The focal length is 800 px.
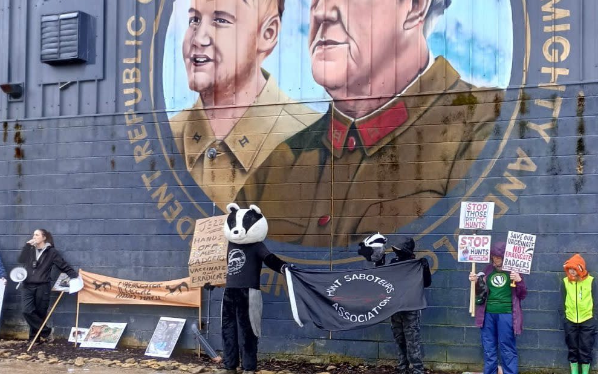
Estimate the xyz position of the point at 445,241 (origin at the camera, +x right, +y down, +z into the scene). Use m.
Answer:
(1.79, 0.66, 9.78)

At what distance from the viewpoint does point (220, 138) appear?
1109 centimetres

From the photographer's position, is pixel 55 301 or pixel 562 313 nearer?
pixel 562 313

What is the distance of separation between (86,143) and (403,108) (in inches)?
191

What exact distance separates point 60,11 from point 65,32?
0.42 m

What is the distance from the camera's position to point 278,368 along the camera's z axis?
33.1ft

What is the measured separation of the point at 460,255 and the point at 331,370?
2.25 meters

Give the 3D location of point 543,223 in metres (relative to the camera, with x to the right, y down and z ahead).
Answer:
(2.85, 0.43, 9.33)

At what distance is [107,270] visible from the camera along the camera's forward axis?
1164 cm

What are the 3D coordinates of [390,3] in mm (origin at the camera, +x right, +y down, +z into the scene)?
(1167, -2345, 10250)

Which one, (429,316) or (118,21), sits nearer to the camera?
(429,316)

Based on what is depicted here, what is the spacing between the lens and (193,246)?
1077 centimetres

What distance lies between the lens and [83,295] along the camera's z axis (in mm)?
11679

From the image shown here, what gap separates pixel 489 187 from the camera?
959 cm

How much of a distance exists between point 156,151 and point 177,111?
642mm

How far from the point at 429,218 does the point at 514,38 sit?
94.1 inches

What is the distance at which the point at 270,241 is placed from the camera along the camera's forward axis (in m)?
10.6

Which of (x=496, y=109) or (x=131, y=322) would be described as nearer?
(x=496, y=109)

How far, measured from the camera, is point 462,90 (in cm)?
981

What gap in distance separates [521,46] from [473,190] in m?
1.81

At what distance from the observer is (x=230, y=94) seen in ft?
36.5
